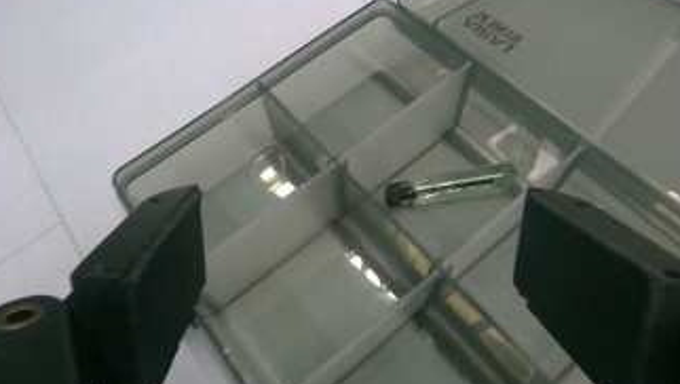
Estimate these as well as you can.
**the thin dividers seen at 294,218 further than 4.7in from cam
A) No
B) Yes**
B) Yes

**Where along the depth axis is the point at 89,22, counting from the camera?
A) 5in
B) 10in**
B) 10in

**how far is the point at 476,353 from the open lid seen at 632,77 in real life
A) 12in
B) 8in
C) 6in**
C) 6in

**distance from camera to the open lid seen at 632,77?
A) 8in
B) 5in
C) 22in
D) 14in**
A) 8in

